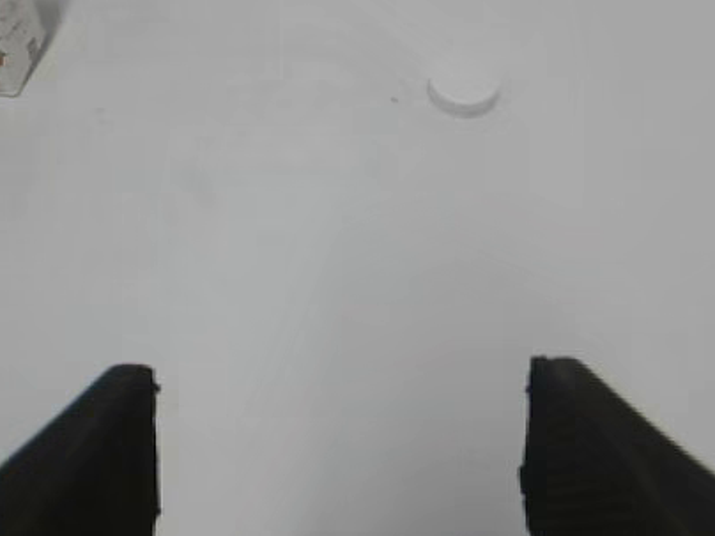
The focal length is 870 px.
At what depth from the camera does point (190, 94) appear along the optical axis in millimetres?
472

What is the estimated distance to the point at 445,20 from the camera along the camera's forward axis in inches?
20.26

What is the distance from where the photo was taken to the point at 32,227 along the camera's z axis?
419mm

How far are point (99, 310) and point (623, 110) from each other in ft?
0.972

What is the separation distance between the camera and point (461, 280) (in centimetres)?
41.2

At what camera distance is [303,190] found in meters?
0.438

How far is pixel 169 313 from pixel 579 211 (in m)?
0.208

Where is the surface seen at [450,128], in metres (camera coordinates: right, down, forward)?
(0.050, -0.076, 0.467)

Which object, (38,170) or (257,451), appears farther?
(38,170)

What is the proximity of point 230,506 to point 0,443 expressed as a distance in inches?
3.89

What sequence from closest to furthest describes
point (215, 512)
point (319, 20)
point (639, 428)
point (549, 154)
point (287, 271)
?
point (639, 428)
point (215, 512)
point (287, 271)
point (549, 154)
point (319, 20)

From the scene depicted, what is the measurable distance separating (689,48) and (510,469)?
0.290 metres

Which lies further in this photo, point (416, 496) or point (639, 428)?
point (416, 496)

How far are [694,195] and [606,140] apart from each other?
54 millimetres

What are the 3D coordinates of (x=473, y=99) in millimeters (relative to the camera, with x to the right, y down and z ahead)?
(64, -92, 474)

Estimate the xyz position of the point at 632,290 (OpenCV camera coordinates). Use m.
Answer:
(0.130, 0.011, 0.413)

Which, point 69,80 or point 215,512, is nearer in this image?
point 215,512

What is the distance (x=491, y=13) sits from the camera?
520 mm

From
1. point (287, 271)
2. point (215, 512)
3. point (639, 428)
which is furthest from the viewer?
point (287, 271)

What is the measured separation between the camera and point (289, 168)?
44.6 centimetres

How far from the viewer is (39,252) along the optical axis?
41.1 centimetres

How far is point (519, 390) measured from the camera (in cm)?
38.1

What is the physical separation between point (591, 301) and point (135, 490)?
330mm
